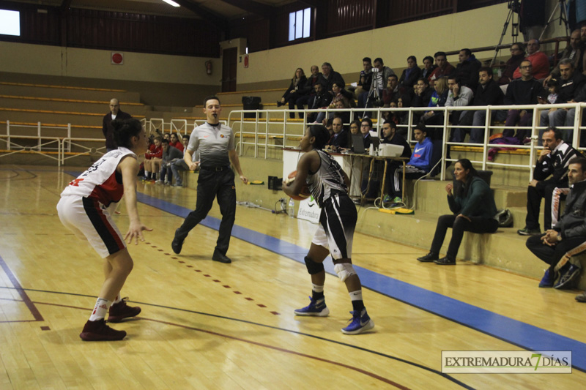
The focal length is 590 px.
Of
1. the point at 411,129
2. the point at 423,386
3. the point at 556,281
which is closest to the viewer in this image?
the point at 423,386

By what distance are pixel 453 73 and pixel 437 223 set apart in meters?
4.39

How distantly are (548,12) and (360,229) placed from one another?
7029 millimetres

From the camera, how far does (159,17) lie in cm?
2634

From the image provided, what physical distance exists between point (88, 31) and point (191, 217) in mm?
21384

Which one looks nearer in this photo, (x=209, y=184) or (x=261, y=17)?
(x=209, y=184)

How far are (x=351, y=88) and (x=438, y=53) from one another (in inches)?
133

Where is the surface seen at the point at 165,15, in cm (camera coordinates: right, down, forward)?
(-566, -794, 2630)

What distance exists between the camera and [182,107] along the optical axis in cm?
2659

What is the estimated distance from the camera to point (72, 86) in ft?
81.6

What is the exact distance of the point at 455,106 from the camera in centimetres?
967

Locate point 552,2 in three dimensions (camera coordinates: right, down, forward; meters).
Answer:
(5.53, -4.10, 12.65)

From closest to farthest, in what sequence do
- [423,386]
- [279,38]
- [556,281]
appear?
[423,386] < [556,281] < [279,38]

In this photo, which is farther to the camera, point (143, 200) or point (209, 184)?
point (143, 200)

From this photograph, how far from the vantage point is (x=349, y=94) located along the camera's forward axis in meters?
12.6

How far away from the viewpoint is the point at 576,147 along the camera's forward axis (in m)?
7.37

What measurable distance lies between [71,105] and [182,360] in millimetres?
20842

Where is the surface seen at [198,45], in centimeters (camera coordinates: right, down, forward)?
(-431, -684, 2719)

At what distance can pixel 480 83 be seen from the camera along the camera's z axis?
1005 cm

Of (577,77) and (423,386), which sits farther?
(577,77)

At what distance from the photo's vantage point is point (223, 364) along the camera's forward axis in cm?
373

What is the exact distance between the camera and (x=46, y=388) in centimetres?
323

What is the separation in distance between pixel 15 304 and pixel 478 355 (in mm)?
3592
